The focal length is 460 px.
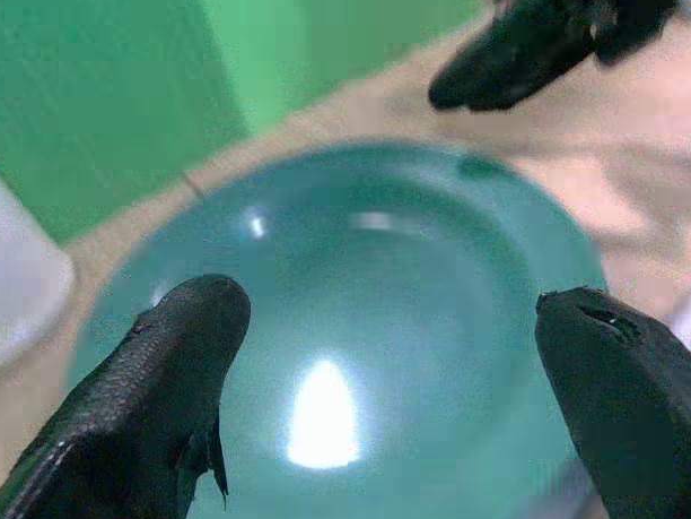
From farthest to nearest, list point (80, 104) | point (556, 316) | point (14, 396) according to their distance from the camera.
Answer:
point (80, 104) > point (14, 396) > point (556, 316)

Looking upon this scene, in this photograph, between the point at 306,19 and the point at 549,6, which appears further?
the point at 306,19

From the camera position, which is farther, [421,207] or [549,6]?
[421,207]

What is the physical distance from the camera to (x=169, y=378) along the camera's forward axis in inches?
2.67

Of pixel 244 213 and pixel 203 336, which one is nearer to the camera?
pixel 203 336

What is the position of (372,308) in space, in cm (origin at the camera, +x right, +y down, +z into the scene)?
(1.3, 2.4, 22.5)

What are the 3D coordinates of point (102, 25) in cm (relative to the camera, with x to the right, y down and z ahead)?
(-16.5, -15.8, 31.2)

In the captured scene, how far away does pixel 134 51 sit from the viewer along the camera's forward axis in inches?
13.06

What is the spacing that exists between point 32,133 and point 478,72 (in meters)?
0.293

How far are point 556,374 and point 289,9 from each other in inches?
15.34

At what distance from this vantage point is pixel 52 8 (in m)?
0.292

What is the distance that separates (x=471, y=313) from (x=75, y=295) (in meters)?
0.244

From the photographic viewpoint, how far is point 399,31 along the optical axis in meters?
0.464

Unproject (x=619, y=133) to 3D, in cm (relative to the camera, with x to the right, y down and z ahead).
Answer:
(18.0, -8.2, 29.8)

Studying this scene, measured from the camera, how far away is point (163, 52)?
344 mm

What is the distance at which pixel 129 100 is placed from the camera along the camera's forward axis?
343 millimetres

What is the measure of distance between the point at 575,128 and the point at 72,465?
1.105 ft

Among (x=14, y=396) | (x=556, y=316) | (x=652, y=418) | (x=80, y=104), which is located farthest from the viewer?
(x=80, y=104)

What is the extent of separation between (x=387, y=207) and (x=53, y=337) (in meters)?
0.211

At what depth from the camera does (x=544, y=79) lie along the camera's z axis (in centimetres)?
21.7

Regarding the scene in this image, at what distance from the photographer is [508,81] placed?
0.716 ft

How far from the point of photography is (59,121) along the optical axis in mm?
321

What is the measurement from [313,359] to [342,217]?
0.094 metres
